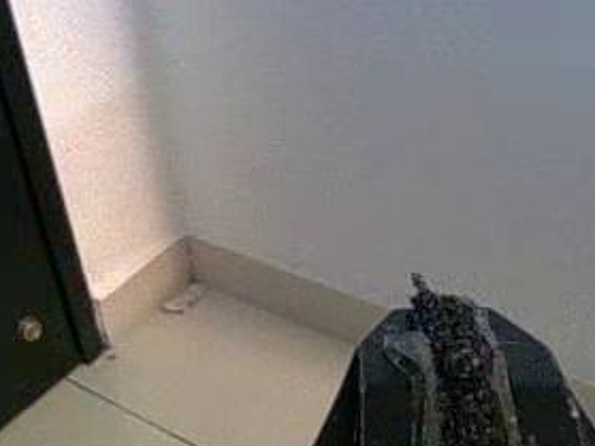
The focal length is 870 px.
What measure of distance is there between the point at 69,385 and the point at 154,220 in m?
0.24

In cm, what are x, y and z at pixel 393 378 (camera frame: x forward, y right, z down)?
(8.7, 1.0, 1.6)

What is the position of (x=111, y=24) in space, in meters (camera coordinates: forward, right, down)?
(1.051, -0.221, -0.238)

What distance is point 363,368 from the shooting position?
0.09 meters

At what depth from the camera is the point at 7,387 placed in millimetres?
1070

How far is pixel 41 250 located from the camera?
1.05 meters

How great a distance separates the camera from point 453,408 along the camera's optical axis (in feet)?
0.27

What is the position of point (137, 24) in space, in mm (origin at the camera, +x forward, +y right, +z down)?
(1080, -196, -245)

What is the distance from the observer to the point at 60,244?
106.9 centimetres

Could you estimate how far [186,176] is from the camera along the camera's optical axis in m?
1.19

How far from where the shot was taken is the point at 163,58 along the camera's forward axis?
1101mm

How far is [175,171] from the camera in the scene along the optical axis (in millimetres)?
1193

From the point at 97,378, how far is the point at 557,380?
3.684 ft

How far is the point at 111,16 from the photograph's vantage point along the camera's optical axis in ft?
3.44
